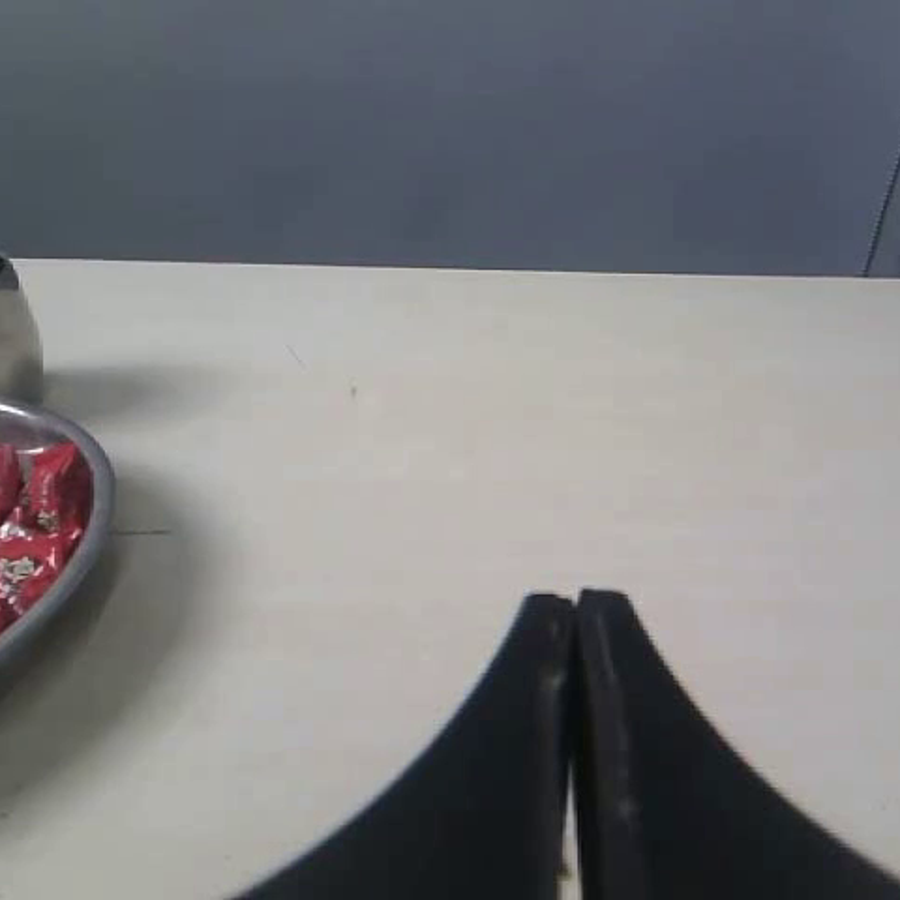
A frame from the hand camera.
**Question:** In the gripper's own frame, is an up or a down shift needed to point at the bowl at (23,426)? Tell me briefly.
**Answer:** Move the gripper down.

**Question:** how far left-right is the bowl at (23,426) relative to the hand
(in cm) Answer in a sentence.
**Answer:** The left-right offset of the bowl at (23,426) with respect to the end effector is 24.9 centimeters to the left.

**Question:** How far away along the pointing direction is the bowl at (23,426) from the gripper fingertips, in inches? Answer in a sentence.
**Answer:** The bowl at (23,426) lies ahead of the gripper tips, along the gripper axis, by 11.6 inches.

